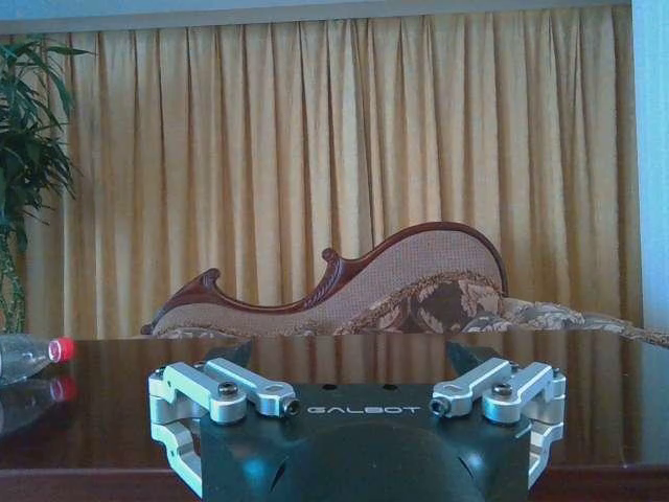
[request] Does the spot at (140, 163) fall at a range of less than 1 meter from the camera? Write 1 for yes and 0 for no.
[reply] 0
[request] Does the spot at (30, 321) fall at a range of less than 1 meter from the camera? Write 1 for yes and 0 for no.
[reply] 0
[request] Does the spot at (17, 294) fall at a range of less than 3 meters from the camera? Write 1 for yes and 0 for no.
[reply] 1
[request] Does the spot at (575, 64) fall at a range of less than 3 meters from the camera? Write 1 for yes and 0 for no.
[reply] 1
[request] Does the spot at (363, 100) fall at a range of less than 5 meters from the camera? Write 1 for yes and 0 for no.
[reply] 1
